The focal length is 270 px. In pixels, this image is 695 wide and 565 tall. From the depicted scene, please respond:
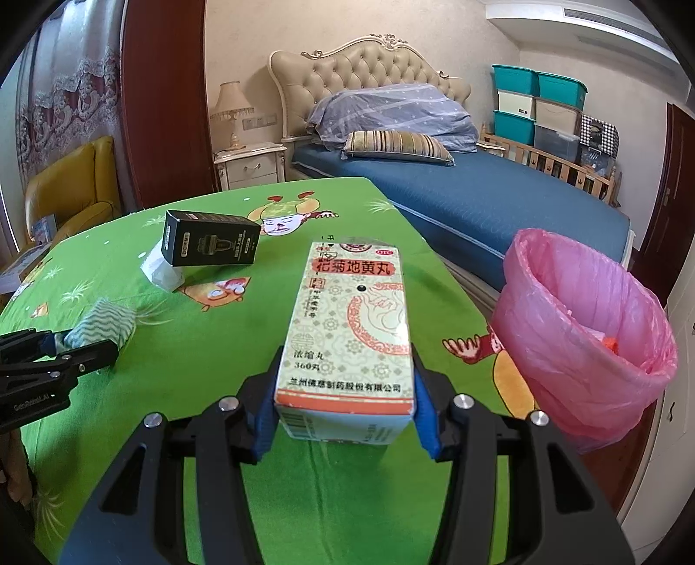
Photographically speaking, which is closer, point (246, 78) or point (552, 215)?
point (552, 215)

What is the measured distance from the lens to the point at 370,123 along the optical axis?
4.763 feet

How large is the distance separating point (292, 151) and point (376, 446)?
2.010 meters

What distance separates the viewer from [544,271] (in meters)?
0.273

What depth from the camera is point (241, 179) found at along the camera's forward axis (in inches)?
58.85

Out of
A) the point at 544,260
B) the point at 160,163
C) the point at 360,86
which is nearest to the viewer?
the point at 544,260

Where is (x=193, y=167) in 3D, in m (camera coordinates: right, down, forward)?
(-0.476, -0.367, 0.671)

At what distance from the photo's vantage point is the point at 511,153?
249.5 centimetres

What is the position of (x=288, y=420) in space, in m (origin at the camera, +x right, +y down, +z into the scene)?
(-0.023, 0.053, 0.095)

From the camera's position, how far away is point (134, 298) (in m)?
0.208

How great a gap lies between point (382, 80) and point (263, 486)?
245.5cm

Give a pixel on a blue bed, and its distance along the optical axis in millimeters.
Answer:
(499, 204), 772 millimeters

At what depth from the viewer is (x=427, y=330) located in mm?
180

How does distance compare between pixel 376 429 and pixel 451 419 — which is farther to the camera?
pixel 376 429

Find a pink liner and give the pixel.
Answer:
(582, 330)

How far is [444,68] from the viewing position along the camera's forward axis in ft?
6.391

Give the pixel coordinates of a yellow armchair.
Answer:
[73,186]

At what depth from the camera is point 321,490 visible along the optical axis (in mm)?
99

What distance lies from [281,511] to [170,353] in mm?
133

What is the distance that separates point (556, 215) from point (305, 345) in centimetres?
108.3
